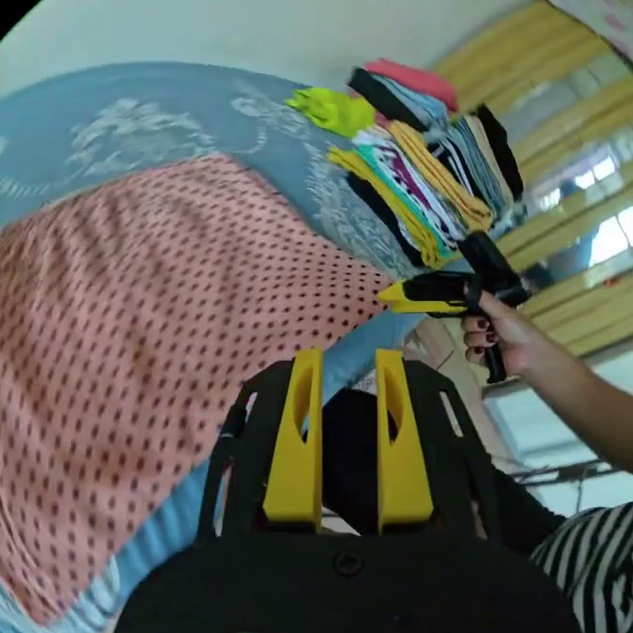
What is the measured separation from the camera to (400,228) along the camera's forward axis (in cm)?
44.9

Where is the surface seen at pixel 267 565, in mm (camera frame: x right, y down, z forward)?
(-12, 51, 40)

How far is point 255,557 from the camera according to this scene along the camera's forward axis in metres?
0.041

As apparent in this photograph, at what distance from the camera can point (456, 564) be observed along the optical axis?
0.034m

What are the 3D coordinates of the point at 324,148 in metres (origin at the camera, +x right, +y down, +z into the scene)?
(0.007, -0.350, 0.504)

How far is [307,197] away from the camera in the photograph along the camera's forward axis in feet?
1.245

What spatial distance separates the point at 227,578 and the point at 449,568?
1.88 inches

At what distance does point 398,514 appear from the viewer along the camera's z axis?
0.172ft

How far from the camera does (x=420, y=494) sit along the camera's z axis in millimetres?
56

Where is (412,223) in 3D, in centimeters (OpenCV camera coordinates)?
(16.5, -17.0, 44.6)

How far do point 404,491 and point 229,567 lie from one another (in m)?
0.048

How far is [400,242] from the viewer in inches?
18.09

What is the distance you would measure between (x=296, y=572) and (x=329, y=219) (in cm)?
39.3

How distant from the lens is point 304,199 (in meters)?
0.372

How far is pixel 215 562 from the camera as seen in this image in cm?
4.0

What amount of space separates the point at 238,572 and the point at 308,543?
17mm

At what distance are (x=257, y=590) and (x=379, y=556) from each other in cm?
2.7
